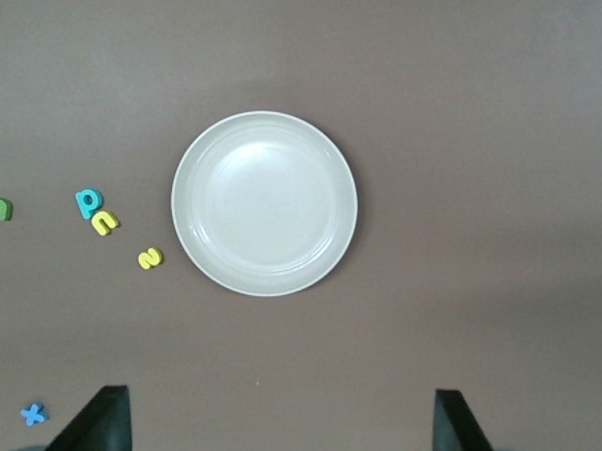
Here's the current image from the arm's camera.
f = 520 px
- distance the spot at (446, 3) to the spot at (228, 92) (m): 0.25
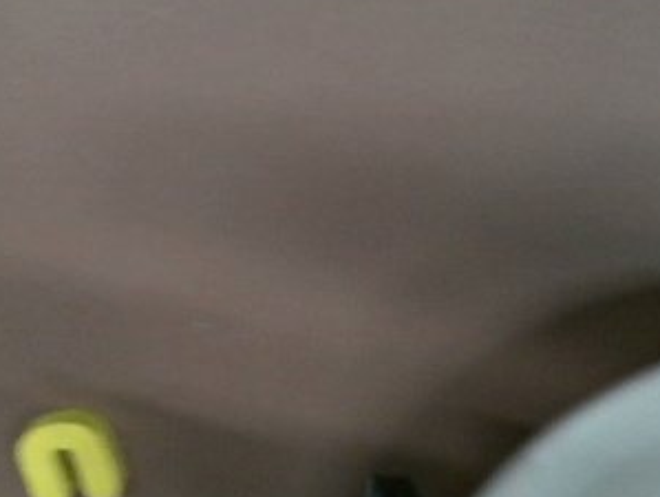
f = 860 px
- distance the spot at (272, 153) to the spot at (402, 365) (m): 0.06
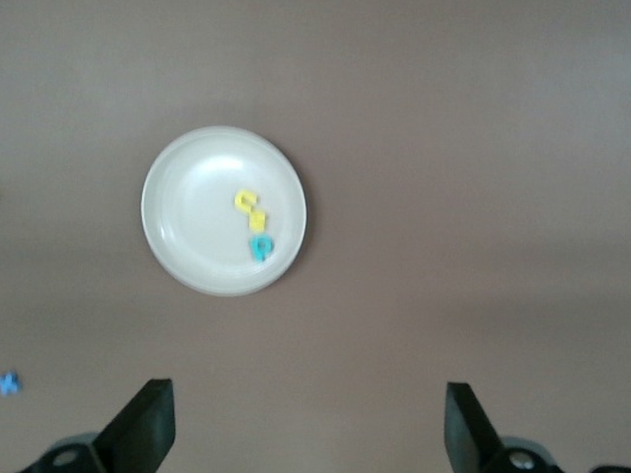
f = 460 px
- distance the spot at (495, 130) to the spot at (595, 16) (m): 0.17
